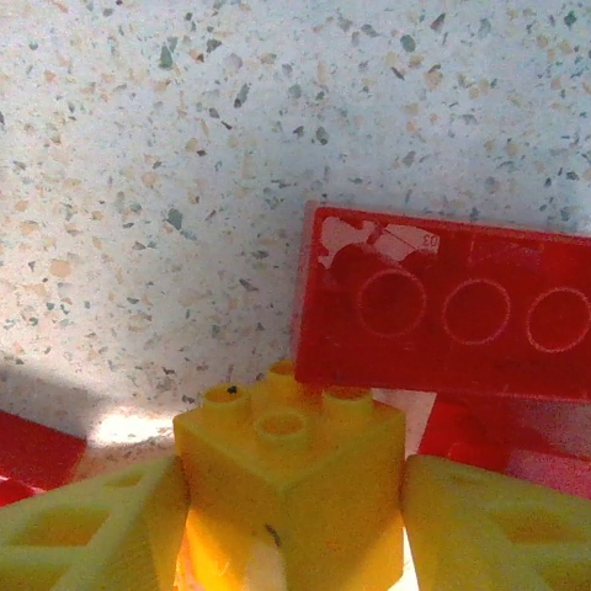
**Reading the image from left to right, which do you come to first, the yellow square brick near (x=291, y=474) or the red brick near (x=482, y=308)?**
the yellow square brick

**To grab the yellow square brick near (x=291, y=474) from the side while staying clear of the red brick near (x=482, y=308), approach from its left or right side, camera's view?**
left

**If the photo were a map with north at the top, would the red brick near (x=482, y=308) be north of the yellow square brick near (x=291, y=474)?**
yes

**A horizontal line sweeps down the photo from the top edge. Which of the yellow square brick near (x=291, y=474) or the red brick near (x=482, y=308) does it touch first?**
the red brick

